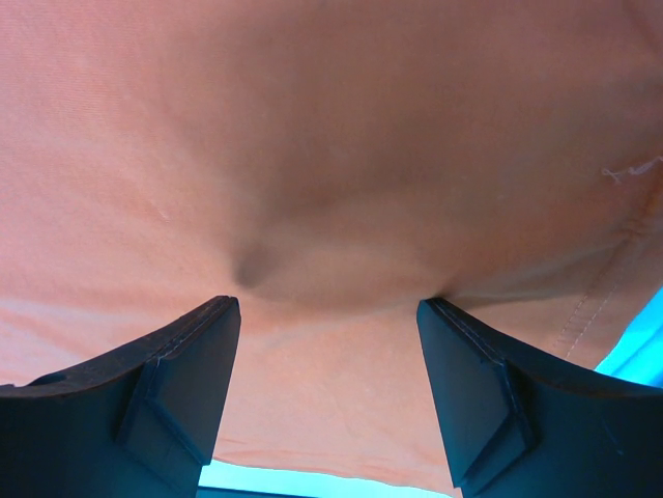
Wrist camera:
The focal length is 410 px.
Is the spot at (502, 72) nearer the camera than the spot at (65, 180), or is it the reverse?
A) the spot at (65, 180) B) the spot at (502, 72)

B

Find the depth of the spot at (447, 79).
A) 9.1cm B) 5.6cm

A

Depth of the spot at (425, 454) from the viewer?
A) 23.5cm B) 9.5cm C) 14.9cm

A

What is the depth value of the spot at (78, 26)?
A) 14.3cm B) 6.6cm C) 21.0cm D) 9.7cm

D

how far away is the spot at (209, 304) from the camera in this shot
A) 3.4cm B) 12.8cm C) 8.3cm D) 5.3cm

B

